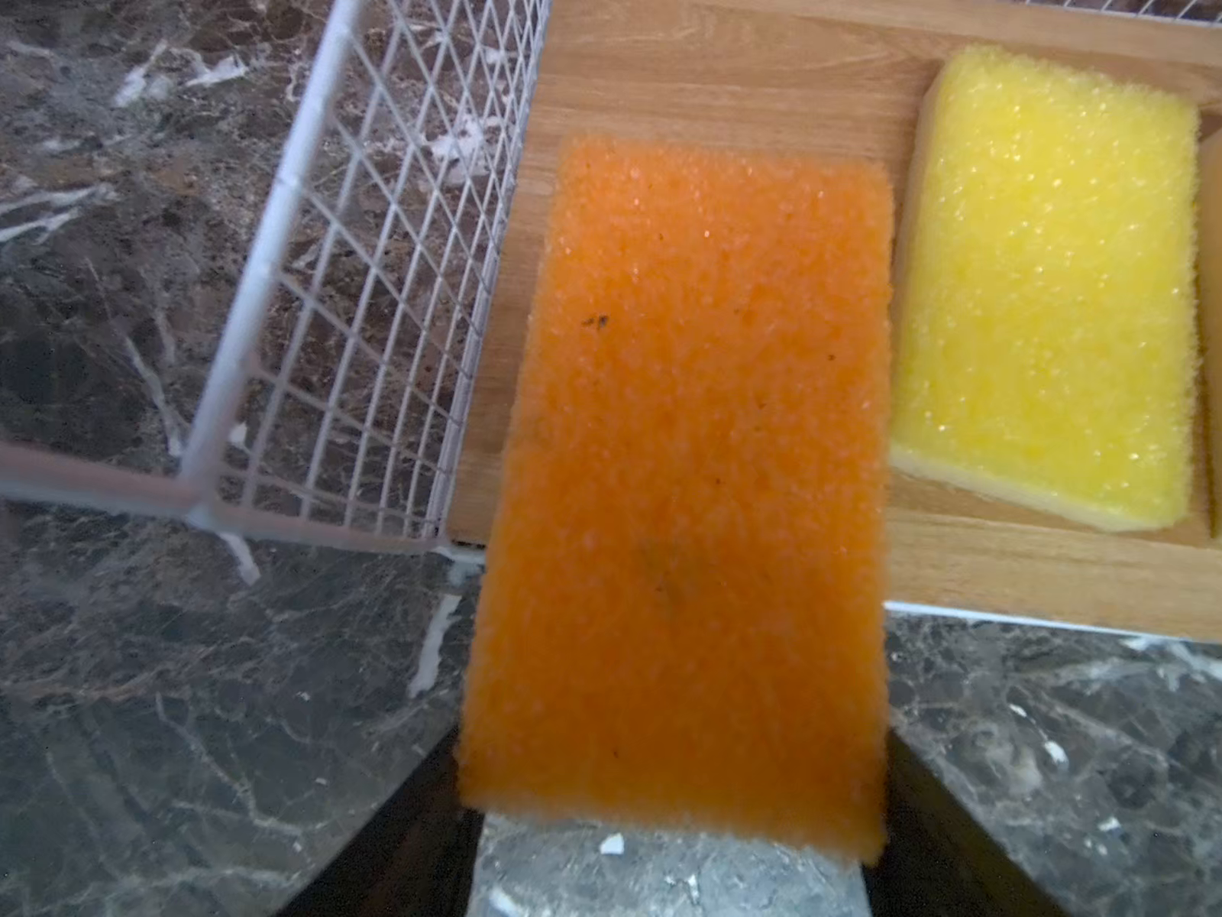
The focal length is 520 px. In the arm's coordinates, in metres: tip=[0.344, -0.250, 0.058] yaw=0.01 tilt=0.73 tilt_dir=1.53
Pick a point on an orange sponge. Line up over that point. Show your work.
Orange sponge: pixel (683, 475)
Going straight down, the gripper lands at: (658, 741)
Offset right in the picture ≈ 0.004 m
Offset up in the picture ≈ 0.042 m
Picture right, in the arm's axes = (cos(yaw), sin(yaw)) = (cos(0.01), sin(0.01)) = (1.000, 0.010)
Picture up, in the arm's axes = (-sin(yaw), cos(yaw)) = (-0.010, 1.000)
Move = offset right × picture right + offset up × picture up = 0.004 × (1.000, 0.010) + 0.042 × (-0.010, 1.000) = (0.004, 0.042) m
New position = tip + move = (0.344, -0.250) + (0.004, 0.042) = (0.348, -0.208) m
Length of the move = √(0.004² + 0.042²) = 0.042 m
Lined up already (within 0.02 m)? 0.042 ≥ 0.02, so no
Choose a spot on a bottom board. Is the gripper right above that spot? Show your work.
Bottom board: pixel (699, 70)
Going straight down, the gripper lands at: (658, 741)
Offset right in the picture ≈ 0.017 m
Offset up in the picture ≈ 0.178 m
Picture right, in the arm's axes = (cos(yaw), sin(yaw)) = (cos(0.01), sin(0.01)) = (1.000, 0.010)
Picture up, in the arm's axes = (-sin(yaw), cos(yaw)) = (-0.010, 1.000)
Move = offset right × picture right + offset up × picture up = 0.017 × (1.000, 0.010) + 0.178 × (-0.010, 1.000) = (0.015, 0.178) m
New position = tip + move = (0.344, -0.250) + (0.015, 0.178) = (0.359, -0.072) m
Length of the move = √(0.015² + 0.178²) = 0.179 m
Lined up (within 0.02 m)? 0.179 ≥ 0.02, so no
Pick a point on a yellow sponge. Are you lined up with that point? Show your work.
Yellow sponge: pixel (1046, 292)
Going straight down, the gripper lands at: (658, 741)
Offset right in the picture ≈ 0.099 m
Offset up in the picture ≈ 0.092 m
Picture right, in the arm's axes = (cos(yaw), sin(yaw)) = (cos(0.01), sin(0.01)) = (1.000, 0.010)
Picture up, in the arm's axes = (-sin(yaw), cos(yaw)) = (-0.010, 1.000)
Move = offset right × picture right + offset up × picture up = 0.099 × (1.000, 0.010) + 0.092 × (-0.010, 1.000) = (0.098, 0.093) m
New position = tip + move = (0.344, -0.250) + (0.098, 0.093) = (0.442, -0.157) m
Length of the move = √(0.098² + 0.093²) = 0.135 m
Lined up (within 0.02 m)? 0.135 ≥ 0.02, so no
